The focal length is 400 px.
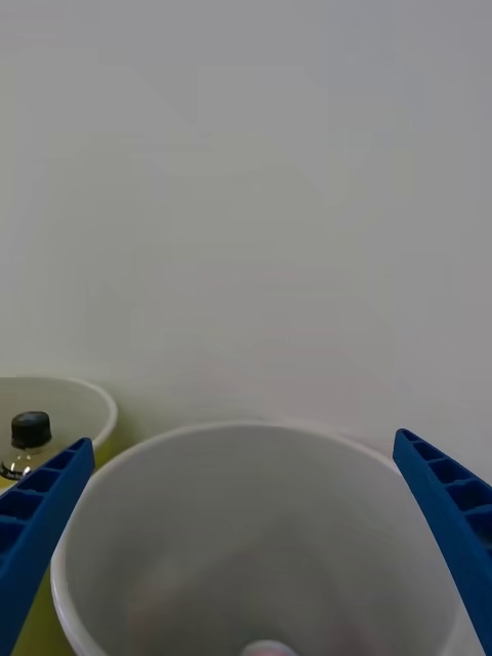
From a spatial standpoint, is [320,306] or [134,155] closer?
[320,306]

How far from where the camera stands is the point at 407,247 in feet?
0.80

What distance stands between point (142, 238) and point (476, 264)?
0.23 m

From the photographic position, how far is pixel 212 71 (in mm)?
279

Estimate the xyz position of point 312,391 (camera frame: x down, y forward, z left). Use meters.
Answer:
(0.044, 0.283, -0.047)

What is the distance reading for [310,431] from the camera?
294 millimetres

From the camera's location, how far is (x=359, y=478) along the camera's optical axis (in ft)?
0.91

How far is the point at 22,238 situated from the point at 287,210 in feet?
0.76

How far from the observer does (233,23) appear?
0.885ft

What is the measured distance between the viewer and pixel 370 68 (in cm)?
24.4

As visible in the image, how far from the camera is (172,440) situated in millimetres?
291

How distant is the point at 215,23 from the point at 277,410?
0.906 ft

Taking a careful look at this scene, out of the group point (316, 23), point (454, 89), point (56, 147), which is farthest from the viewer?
point (56, 147)

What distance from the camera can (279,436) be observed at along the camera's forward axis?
0.30m

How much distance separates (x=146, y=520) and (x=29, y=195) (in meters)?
0.27

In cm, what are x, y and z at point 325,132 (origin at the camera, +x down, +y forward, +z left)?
(-12.6, 25.7, -5.2)

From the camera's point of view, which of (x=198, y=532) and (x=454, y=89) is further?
(x=198, y=532)

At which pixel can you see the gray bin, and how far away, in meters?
(255, 533), 0.302 meters
